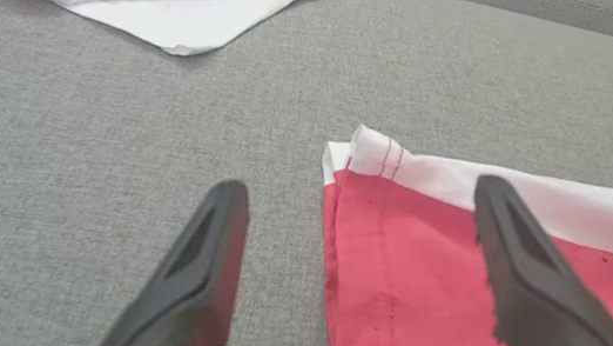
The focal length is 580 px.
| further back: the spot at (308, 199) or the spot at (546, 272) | spot at (308, 199) |
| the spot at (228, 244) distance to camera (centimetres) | 9.2 |
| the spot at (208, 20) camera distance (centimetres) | 30.5 |
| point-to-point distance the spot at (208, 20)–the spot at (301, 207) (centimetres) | 13.4 |
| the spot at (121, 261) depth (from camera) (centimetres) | 19.6 |
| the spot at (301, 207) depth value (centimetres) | 22.3 |
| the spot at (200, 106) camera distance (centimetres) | 25.5 |
